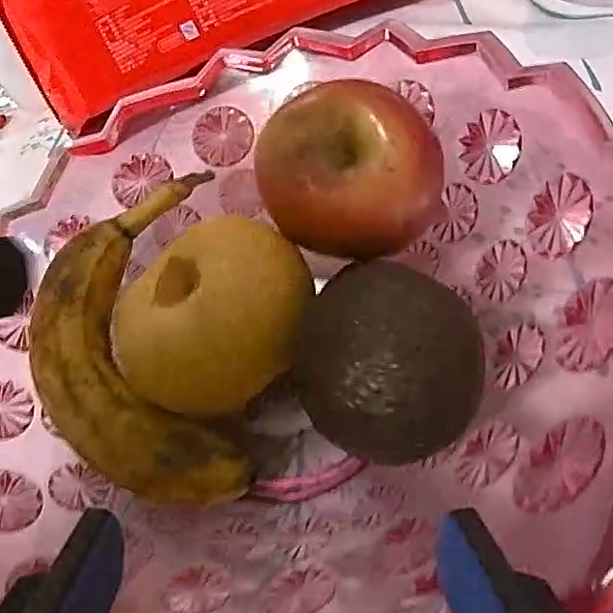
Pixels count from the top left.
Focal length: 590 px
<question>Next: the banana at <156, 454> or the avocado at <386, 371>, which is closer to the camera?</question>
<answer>The avocado</answer>
